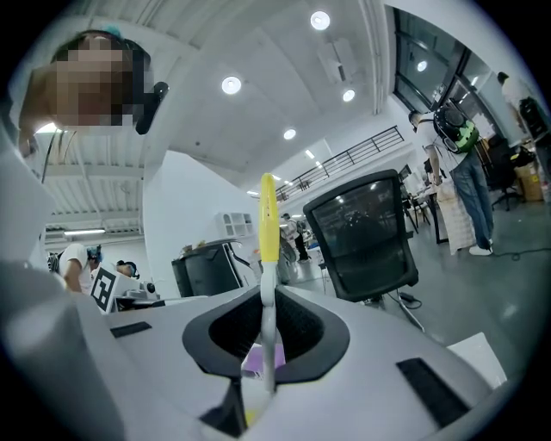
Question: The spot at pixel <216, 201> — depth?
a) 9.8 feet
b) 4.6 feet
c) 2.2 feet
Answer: a

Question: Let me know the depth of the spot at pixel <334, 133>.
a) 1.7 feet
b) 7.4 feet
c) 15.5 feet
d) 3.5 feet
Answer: c

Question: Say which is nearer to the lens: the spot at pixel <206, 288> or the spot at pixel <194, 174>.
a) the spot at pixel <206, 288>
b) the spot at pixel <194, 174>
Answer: a

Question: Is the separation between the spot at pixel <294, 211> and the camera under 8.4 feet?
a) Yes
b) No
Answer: b

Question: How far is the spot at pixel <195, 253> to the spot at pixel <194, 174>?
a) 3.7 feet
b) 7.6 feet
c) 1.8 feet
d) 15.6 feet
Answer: b

